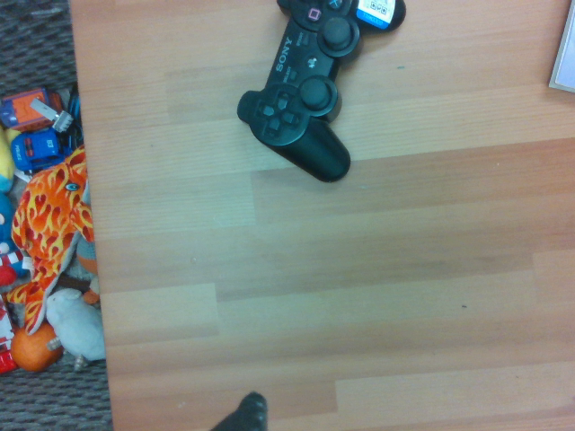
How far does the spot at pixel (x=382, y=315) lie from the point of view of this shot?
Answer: I'd estimate 428 mm.
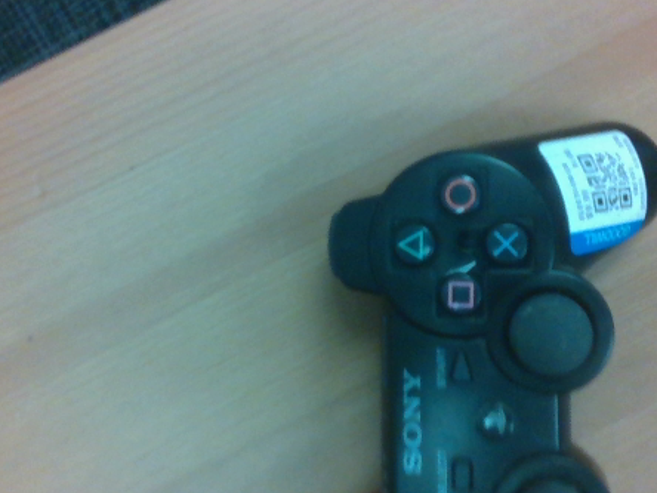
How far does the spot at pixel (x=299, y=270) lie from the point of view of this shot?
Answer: I'd estimate 254 mm.
